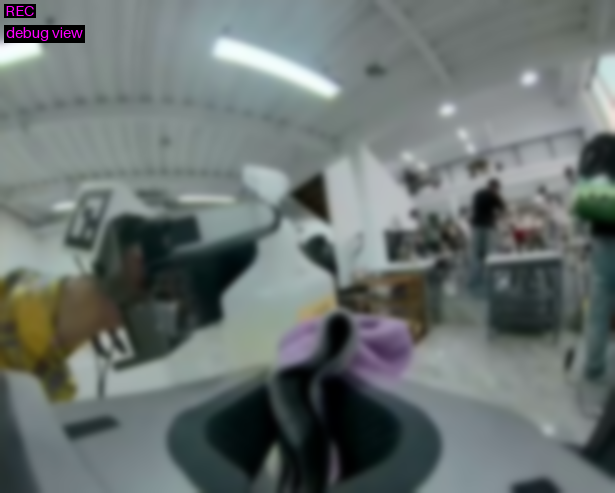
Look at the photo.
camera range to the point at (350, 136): 9 ft.
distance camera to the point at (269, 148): 10 ft.
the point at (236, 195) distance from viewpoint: 13 ft.
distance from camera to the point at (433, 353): 5 ft.
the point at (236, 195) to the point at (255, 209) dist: 14 ft.
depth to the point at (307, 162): 12 ft.
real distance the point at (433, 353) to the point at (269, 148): 11 ft.
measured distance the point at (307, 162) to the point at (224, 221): 12 ft.
